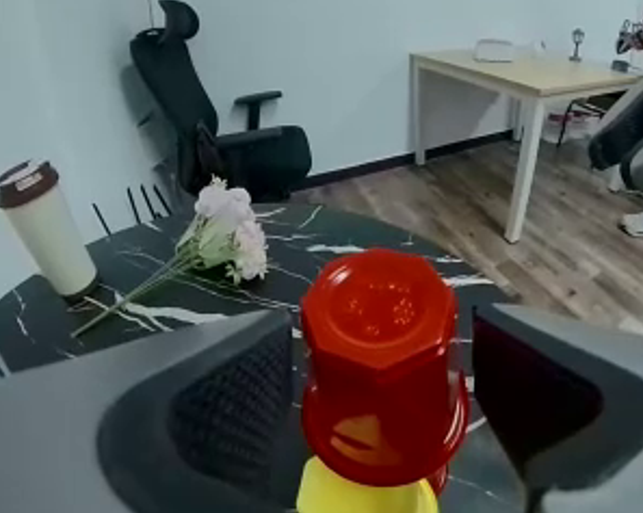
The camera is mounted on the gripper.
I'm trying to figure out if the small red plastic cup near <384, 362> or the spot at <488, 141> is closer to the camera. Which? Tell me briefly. The small red plastic cup near <384, 362> is nearer.
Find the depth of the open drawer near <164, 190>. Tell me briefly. The camera can't see the open drawer from here.
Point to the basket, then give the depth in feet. I can't find the basket in this picture.
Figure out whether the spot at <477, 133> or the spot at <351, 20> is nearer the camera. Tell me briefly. The spot at <351, 20> is closer.
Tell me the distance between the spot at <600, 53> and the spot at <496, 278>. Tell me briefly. Approximately 8.2 feet.
